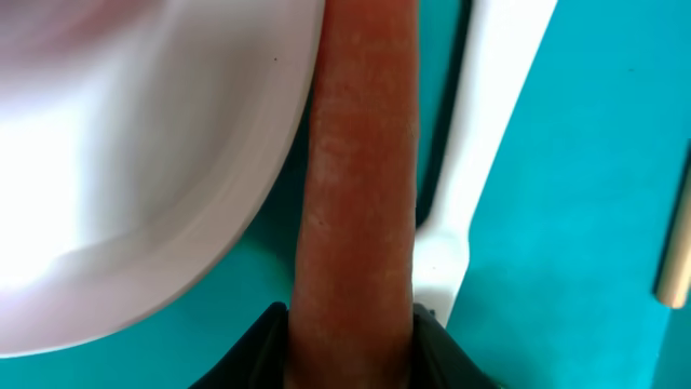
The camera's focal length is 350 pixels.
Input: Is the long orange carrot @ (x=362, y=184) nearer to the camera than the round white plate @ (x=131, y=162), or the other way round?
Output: The long orange carrot
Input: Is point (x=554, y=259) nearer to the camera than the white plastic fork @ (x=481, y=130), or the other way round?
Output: The white plastic fork @ (x=481, y=130)
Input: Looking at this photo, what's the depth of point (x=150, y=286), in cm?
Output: Around 8.6cm
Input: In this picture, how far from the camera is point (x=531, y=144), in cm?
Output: Around 10.0cm
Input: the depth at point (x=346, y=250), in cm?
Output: Around 7.2cm
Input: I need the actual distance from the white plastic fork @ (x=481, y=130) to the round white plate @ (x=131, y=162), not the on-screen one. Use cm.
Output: Around 9.3cm
